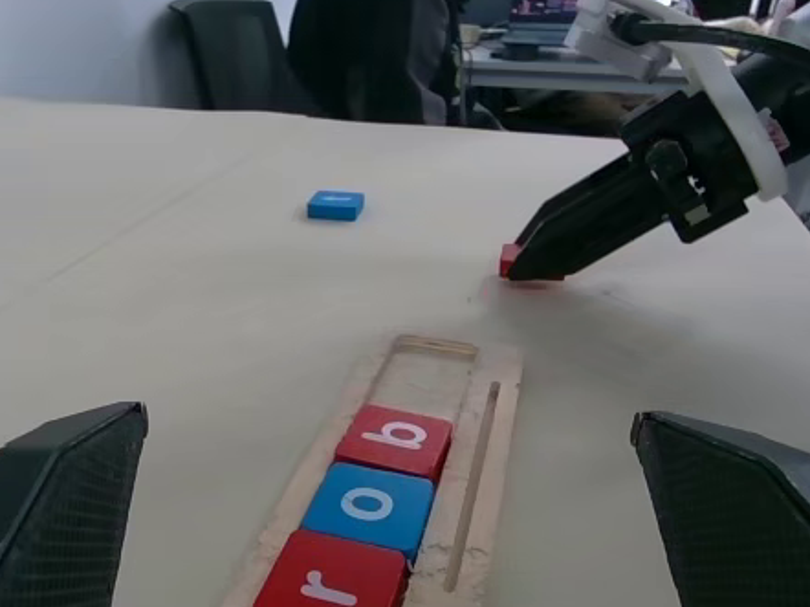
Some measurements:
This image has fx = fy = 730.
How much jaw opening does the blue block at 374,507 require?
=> 2.9 cm
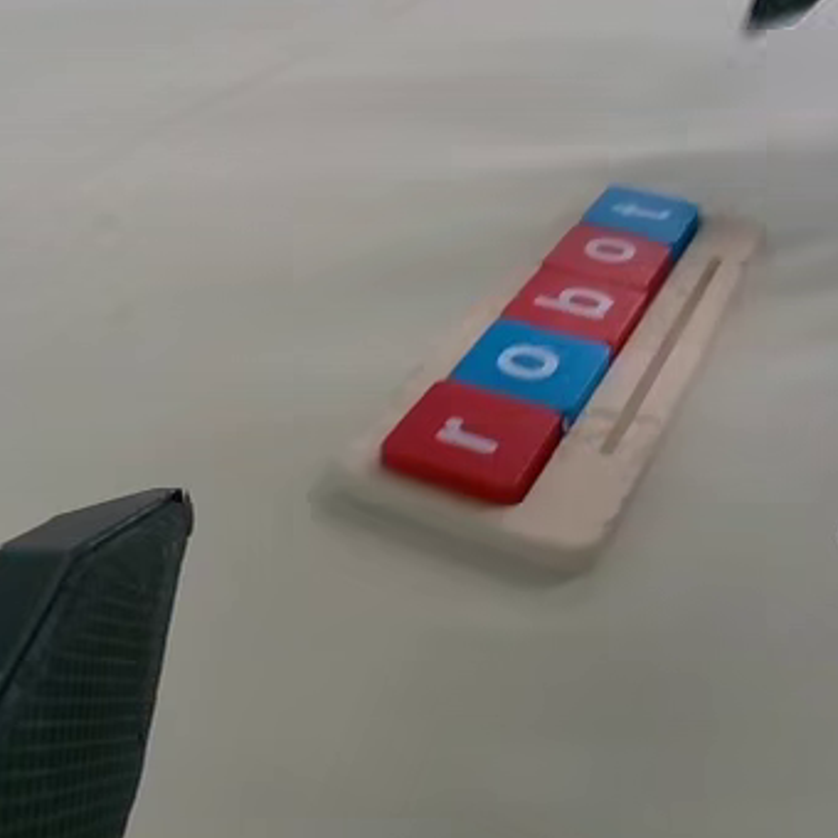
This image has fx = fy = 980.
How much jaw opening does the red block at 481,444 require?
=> 3.0 cm
